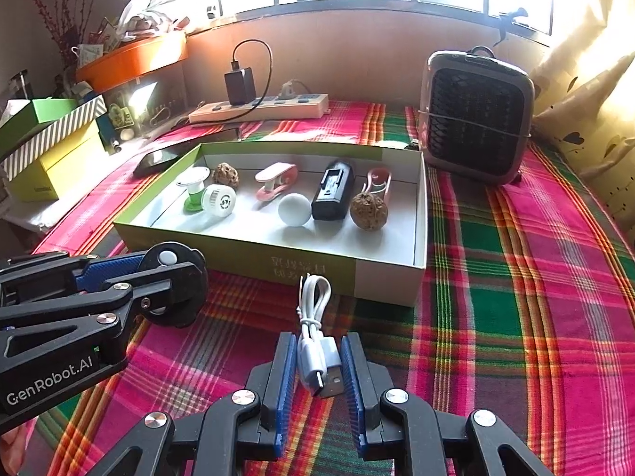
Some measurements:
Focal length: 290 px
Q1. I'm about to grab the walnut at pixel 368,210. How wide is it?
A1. Measured across, the walnut at pixel 368,210 comes to 2.8 cm.

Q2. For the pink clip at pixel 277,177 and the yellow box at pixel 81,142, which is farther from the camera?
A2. Ranking the pink clip at pixel 277,177 and the yellow box at pixel 81,142 by depth, the farther comes out as the yellow box.

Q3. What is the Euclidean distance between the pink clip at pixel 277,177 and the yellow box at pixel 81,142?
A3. Between the pink clip at pixel 277,177 and the yellow box at pixel 81,142, the distance is 44.2 cm.

